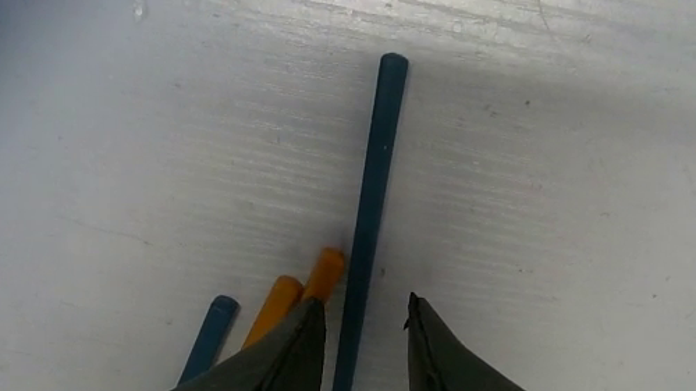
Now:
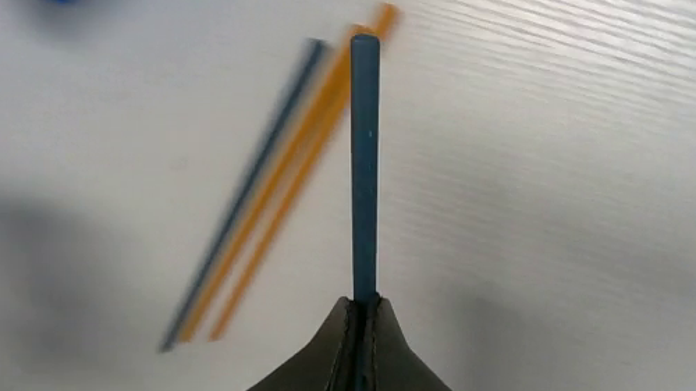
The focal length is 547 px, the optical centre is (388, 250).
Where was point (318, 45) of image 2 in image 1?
[224, 301]
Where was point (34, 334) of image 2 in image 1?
out of view
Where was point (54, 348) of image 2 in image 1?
out of view
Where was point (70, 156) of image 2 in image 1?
out of view
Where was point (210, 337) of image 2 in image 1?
out of view
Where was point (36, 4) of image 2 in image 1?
out of view
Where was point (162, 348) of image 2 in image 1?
out of view
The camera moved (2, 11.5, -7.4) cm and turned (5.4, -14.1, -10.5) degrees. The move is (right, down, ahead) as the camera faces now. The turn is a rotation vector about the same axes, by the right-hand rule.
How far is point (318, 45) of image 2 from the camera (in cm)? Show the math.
Match in image 1: (224, 301)
Lens distortion: small
Without the rotation = (224, 301) rotated by (-5.4, 14.1, 10.5) degrees = (351, 332)
Shift in y = 332 - 45 = 287 px
Pixels from centre = 332 - 250 = 82 px
Depth = (focal length × move down - pixels from centre × move ahead) / shift = (547 × 11.5 - 82 × (-7.4)) / 287 = (6290.5 - (-606.8)) / 287 = 6897.3 / 287 = 24.0 cm
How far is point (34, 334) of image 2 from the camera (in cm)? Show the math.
Match in image 1: out of view, so can't triangulate
Depth ≈ 33.5 cm
